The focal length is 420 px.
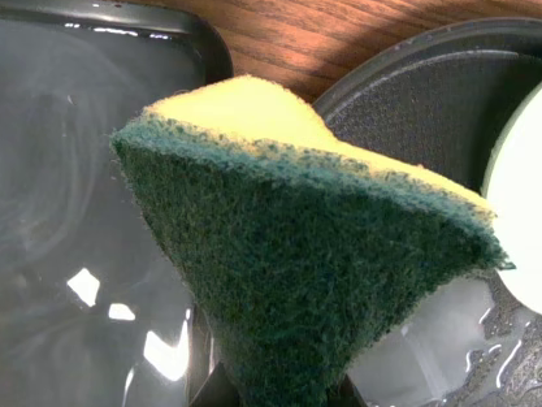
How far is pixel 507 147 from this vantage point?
25.6 cm

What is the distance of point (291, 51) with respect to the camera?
229 millimetres

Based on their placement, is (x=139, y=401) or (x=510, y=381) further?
(x=510, y=381)

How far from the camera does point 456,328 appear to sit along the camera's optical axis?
300 millimetres

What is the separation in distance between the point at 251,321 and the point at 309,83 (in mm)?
194

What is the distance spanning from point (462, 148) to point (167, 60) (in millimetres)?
185

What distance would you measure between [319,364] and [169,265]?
0.615 feet

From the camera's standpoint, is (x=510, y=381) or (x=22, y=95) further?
(x=510, y=381)

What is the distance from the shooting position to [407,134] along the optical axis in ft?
0.828

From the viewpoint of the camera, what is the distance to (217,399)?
6.4 cm

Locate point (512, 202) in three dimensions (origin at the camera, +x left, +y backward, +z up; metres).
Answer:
(-0.155, -0.266, 0.001)

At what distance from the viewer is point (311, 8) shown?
226mm

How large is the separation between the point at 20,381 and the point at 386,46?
0.280 meters

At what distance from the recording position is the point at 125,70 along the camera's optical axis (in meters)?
0.209

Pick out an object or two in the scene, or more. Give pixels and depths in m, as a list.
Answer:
- round tray [432,89]: 0.249 m

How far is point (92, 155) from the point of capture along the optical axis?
215 mm

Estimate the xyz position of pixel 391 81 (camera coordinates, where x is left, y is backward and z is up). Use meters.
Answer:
(-0.070, -0.241, 0.070)

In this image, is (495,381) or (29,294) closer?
(29,294)
